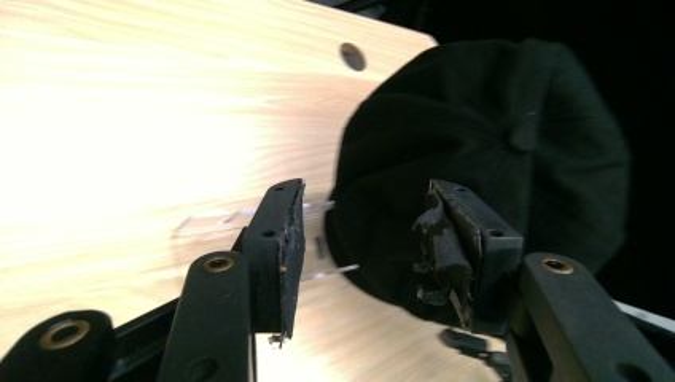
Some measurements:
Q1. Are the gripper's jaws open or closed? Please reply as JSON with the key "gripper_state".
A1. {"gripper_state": "open"}

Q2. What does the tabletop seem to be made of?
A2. It looks like pale wood or a wood-effect laminate.

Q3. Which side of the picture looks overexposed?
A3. The left side

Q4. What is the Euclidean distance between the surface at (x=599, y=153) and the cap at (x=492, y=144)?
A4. 2.4 inches

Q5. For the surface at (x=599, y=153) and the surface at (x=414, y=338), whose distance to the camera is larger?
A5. the surface at (x=414, y=338)

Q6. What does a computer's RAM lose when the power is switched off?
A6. The data stored in it

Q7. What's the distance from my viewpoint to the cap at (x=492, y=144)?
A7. 7.8 inches

